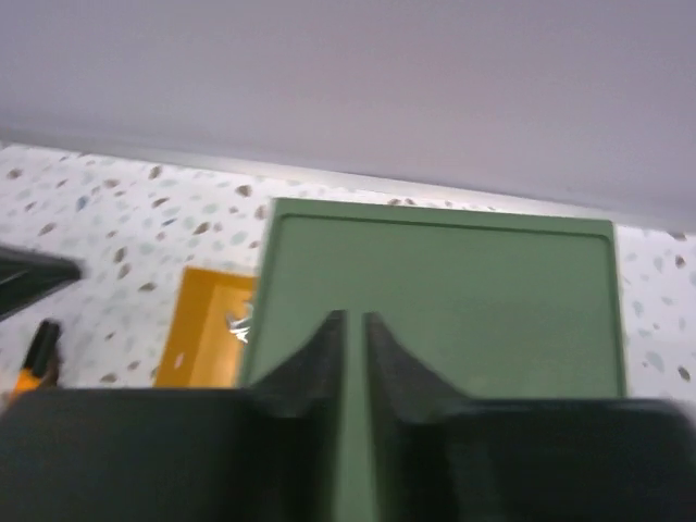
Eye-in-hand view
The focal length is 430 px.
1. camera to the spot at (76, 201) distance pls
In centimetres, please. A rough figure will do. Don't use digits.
fifty-five centimetres
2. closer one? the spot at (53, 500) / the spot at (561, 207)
the spot at (53, 500)
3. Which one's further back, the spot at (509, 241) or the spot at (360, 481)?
the spot at (509, 241)
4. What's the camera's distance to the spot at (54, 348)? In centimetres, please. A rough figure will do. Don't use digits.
forty-eight centimetres
